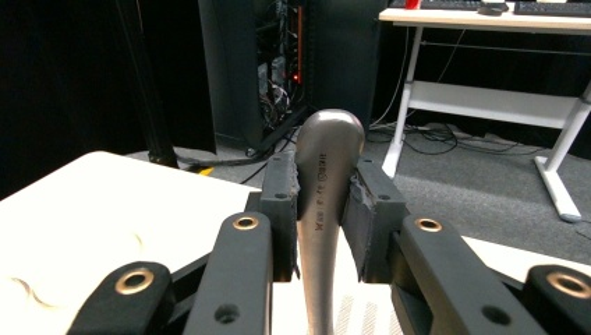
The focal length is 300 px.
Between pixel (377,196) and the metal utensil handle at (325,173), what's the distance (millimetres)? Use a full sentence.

In the real scene, pixel (377,196) and the metal utensil handle at (325,173) are separated by 20 mm, point to point.

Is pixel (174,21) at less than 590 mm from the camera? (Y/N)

N

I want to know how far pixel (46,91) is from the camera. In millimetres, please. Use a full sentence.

In camera coordinates, pixel (46,91) has a depth of 1035 mm.

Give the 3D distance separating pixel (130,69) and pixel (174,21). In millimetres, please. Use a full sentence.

The segment joining pixel (130,69) and pixel (174,21) has a length of 267 mm.

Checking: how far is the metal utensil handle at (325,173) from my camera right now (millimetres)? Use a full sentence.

The distance from the camera to the metal utensil handle at (325,173) is 93 mm.

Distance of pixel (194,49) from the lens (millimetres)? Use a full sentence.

Pixel (194,49) has a depth from the camera of 1210 mm.

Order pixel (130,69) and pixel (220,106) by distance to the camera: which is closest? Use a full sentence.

Of pixel (130,69) and pixel (220,106), the shallower in depth is pixel (130,69).

